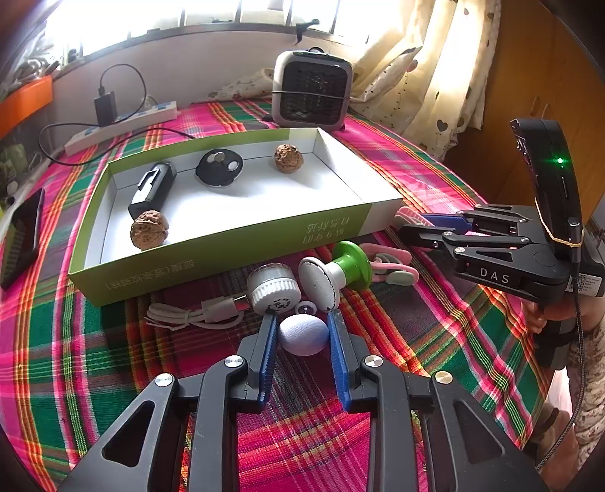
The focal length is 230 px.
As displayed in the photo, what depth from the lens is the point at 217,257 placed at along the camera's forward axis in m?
0.129

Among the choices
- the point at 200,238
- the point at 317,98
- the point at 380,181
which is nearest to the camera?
the point at 200,238

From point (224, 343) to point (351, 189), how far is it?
0.185 meters

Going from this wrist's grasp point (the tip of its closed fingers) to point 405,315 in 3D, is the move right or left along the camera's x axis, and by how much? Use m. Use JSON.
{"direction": "right", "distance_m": 0.070}

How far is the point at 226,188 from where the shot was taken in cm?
20.0

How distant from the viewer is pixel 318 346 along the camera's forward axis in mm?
108

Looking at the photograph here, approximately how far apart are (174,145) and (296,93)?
19.8cm

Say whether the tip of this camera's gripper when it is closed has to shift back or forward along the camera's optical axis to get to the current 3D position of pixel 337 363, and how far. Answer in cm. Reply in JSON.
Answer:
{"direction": "back", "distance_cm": 4.6}

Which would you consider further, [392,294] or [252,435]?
[392,294]

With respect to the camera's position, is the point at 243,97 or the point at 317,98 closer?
the point at 317,98

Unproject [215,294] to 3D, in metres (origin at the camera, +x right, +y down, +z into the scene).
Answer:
(-0.053, 0.022, 0.134)

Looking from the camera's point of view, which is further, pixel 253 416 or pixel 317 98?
pixel 317 98

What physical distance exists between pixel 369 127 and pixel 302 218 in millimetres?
408

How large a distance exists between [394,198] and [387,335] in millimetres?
101

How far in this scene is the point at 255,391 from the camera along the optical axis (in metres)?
0.066

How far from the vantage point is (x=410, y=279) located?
14.9 cm

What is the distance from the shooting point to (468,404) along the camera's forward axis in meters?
0.047

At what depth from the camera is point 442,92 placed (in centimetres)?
58.8

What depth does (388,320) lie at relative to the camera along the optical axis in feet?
0.459

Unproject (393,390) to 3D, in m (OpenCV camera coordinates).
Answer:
(0.029, 0.042, 0.061)

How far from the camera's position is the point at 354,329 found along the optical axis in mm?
132

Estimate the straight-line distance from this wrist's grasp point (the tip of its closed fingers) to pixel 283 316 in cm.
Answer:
1.0

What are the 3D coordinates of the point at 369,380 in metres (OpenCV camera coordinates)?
(0.024, 0.043, 0.071)

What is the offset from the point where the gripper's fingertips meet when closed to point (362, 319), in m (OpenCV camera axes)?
(0.038, 0.003, 0.007)

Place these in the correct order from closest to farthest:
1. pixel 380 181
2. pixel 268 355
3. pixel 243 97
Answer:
1. pixel 268 355
2. pixel 380 181
3. pixel 243 97

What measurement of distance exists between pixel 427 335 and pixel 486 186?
38.51 inches

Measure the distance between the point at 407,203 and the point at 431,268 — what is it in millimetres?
92
